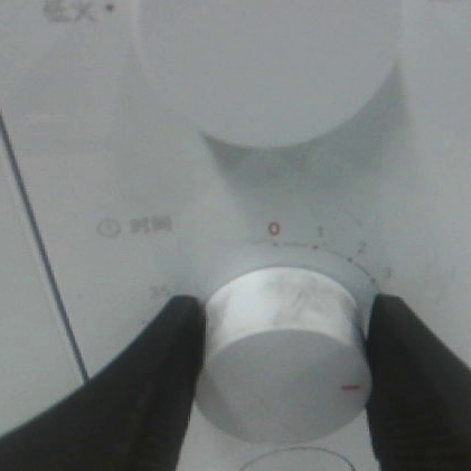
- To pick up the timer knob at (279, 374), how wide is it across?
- 1.2 inches
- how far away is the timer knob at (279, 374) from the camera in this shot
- 4.2 inches
